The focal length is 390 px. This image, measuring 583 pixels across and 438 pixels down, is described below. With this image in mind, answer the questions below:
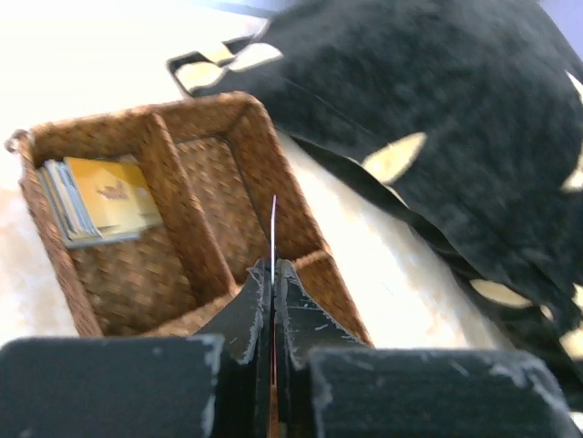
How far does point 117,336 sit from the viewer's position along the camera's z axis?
297 millimetres

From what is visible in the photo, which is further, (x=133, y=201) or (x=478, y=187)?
(x=478, y=187)

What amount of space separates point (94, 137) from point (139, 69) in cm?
13.0

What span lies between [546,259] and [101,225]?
42.2cm

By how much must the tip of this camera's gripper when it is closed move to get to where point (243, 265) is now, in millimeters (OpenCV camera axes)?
(-39, 24, 225)

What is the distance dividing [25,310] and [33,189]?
0.313ft

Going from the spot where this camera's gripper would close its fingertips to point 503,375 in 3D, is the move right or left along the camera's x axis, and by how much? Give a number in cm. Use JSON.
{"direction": "right", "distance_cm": 2.4}

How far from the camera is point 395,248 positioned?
0.496 m

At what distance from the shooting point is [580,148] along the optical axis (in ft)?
1.227

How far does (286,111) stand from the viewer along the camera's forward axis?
37.4 centimetres

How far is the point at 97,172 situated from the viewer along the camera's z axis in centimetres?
28.6

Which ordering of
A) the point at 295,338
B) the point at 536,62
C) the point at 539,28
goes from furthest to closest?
1. the point at 539,28
2. the point at 536,62
3. the point at 295,338

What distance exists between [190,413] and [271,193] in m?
0.348

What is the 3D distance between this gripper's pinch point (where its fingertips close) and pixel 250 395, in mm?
100

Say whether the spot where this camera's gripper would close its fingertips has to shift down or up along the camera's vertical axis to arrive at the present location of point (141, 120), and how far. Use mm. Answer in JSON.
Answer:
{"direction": "up", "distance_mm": 94}

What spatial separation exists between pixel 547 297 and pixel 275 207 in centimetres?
30.5

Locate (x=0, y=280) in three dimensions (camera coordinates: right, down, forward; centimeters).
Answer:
(-20.7, 4.4, 26.7)

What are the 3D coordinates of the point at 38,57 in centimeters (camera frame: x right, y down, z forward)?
(-22.1, -14.0, 33.1)

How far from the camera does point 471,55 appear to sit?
0.360 m

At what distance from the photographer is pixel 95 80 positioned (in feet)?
1.159

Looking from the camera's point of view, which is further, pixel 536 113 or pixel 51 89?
pixel 536 113

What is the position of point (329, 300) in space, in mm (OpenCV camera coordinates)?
(33, 73, 352)

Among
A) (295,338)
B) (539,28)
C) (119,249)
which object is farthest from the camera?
(539,28)

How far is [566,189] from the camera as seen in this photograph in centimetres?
38.5

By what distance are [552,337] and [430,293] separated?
14.3 cm

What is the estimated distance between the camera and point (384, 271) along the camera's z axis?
47.4 centimetres

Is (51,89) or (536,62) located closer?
(51,89)
